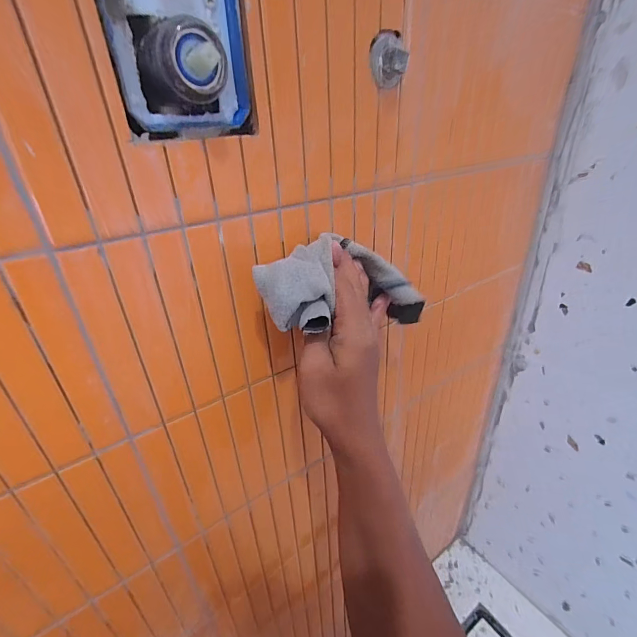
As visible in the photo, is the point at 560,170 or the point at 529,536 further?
the point at 529,536

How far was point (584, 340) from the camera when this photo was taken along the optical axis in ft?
1.704

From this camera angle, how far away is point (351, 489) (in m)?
0.275

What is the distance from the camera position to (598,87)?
0.417 metres

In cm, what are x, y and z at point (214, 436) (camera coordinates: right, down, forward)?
(-9.3, 10.6, 31.6)

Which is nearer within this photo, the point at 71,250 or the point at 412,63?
the point at 71,250

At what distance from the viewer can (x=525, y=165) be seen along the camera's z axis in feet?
1.494

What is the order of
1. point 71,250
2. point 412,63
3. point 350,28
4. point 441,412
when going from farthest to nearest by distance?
point 441,412 > point 412,63 > point 350,28 > point 71,250

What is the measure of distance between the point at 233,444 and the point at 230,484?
0.168 ft

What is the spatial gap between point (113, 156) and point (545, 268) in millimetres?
564

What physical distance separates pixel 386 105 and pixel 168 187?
7.55 inches

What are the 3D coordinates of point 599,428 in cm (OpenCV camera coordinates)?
(43.1, 16.9, 54.2)

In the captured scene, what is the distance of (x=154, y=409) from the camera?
269 millimetres

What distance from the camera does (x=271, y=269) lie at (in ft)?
0.798

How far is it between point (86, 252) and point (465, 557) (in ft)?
3.407

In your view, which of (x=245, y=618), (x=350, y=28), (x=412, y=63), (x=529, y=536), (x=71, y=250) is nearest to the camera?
(x=71, y=250)

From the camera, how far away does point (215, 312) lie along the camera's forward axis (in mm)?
272

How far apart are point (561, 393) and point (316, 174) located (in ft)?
1.804

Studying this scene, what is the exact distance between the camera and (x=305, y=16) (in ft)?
0.754

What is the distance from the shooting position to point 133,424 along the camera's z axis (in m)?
0.264

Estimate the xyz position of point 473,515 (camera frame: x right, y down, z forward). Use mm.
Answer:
(369, 470, 841)

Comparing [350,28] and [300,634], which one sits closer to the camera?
[350,28]
